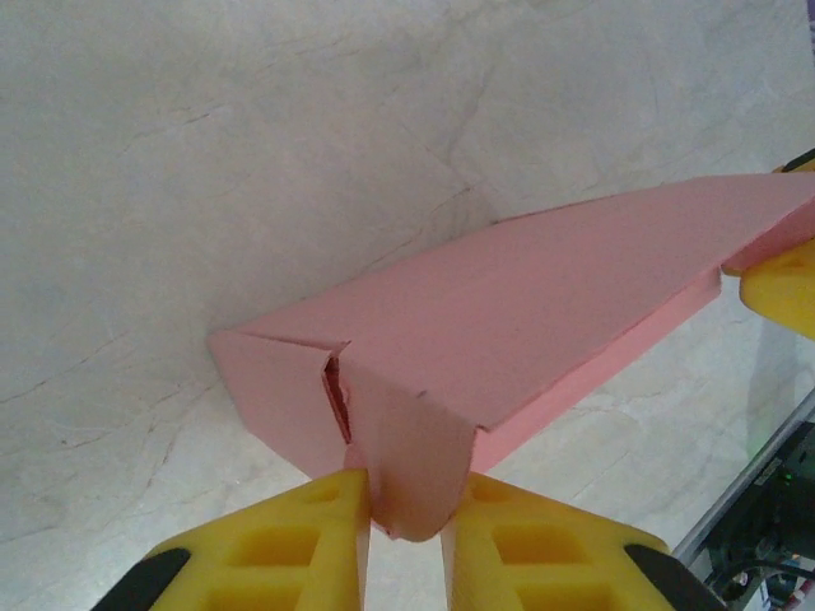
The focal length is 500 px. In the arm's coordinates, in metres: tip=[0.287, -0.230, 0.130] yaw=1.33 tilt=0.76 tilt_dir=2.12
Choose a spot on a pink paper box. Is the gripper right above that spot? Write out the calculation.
Pink paper box: at (423, 368)
Going straight down, the gripper lands at: (404, 496)
Error right in the image ≈ -0.003 m
Error up in the image ≈ 0.025 m
Image right, in the arm's axes = (cos(yaw), sin(yaw)) = (cos(1.33), sin(1.33)) = (0.238, 0.971)
Image up, in the arm's axes = (-sin(yaw), cos(yaw)) = (-0.971, 0.238)
Move = error right × image right + error up × image up = -0.003 × (0.238, 0.971) + 0.025 × (-0.971, 0.238) = (-0.025, 0.003) m
Target = tip + move = (0.287, -0.230) + (-0.025, 0.003) = (0.262, -0.227) m
Length of the move = √((-0.025)² + 0.003²) = 0.025 m
Lined up (within 0.02 m)? 0.025 ≥ 0.02, so no
